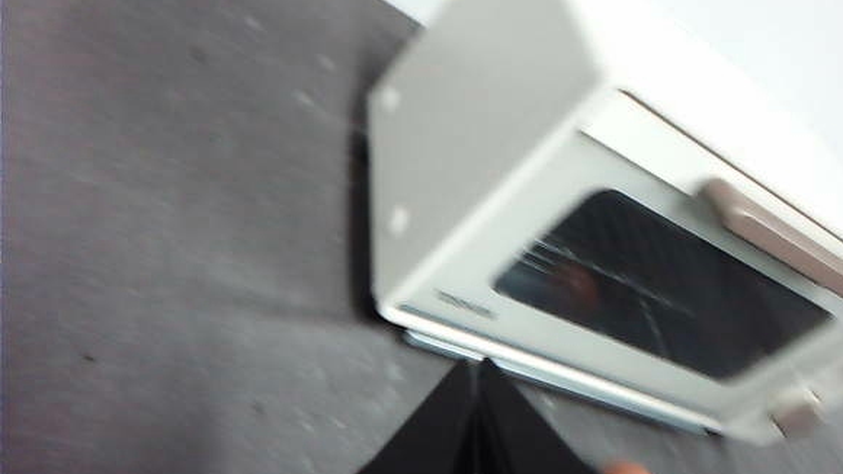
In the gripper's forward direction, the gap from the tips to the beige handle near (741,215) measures one hundred sixty-seven millimetres.
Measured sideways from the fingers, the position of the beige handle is one hundred fifteen millimetres right.
